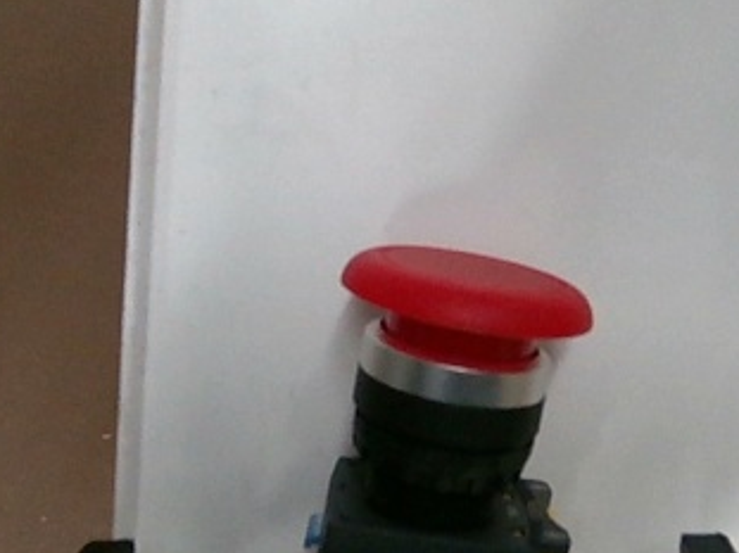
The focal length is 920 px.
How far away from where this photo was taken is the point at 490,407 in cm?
13.6

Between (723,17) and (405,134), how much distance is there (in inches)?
2.42

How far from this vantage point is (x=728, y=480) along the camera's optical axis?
171 millimetres

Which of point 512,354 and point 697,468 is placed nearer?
point 512,354

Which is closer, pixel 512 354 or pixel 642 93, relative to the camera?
pixel 512 354

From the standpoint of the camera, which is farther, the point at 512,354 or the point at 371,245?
the point at 371,245

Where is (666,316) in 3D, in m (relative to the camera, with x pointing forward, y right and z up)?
(0.166, 0.055, -0.008)

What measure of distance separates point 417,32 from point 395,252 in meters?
0.040

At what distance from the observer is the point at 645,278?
165 mm

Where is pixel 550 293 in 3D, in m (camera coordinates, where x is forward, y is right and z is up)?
(0.142, 0.028, -0.003)

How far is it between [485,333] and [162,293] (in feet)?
0.207

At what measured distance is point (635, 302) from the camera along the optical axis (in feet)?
0.545

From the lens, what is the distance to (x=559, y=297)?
141mm

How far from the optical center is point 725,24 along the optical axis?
0.158 metres

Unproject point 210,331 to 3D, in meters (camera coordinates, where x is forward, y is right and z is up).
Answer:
(0.170, -0.028, -0.010)

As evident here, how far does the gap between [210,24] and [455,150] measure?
0.048 m

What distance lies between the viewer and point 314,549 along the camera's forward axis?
147 millimetres

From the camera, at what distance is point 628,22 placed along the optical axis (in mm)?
158

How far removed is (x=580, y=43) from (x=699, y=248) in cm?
4.3

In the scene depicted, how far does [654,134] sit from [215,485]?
103 millimetres

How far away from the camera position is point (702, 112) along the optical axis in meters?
0.161
